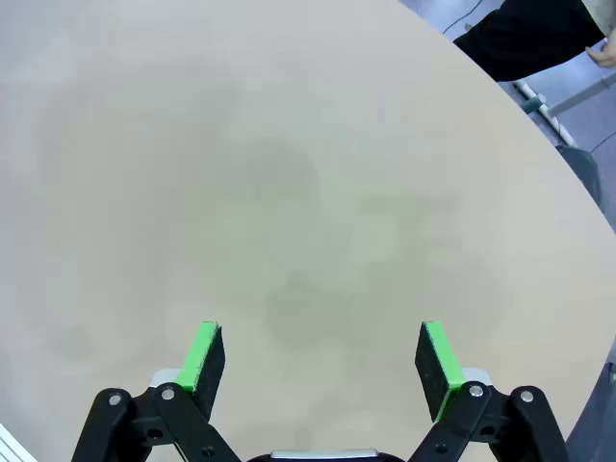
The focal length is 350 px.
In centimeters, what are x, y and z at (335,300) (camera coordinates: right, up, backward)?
(2.0, -4.8, -26.6)

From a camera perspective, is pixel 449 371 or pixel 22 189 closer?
pixel 449 371

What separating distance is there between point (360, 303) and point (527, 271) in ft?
0.604

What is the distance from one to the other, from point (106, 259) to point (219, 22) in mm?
235

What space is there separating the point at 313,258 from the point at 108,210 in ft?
0.550

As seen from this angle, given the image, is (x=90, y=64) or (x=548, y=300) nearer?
(x=90, y=64)

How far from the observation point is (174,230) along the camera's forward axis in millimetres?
251

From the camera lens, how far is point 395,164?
28.9cm

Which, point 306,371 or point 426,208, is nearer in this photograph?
point 306,371

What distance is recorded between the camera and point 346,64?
0.295 m

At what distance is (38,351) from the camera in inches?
8.53

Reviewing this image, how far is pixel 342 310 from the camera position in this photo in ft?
0.872

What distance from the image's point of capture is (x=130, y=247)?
0.798 feet

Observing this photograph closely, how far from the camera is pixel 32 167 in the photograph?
233 millimetres

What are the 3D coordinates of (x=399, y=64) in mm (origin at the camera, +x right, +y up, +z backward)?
(89, 170, -306)

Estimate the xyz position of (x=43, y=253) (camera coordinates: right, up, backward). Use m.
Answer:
(-0.219, -0.013, -0.228)

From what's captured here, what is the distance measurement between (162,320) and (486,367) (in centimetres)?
28.5

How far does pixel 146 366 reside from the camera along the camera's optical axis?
0.234m

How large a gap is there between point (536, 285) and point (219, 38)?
0.393 m

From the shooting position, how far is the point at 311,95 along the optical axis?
0.284 metres

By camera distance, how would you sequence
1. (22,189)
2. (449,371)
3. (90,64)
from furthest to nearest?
1. (90,64)
2. (22,189)
3. (449,371)

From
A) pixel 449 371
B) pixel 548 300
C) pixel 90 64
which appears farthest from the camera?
pixel 548 300

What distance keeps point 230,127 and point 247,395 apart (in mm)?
211
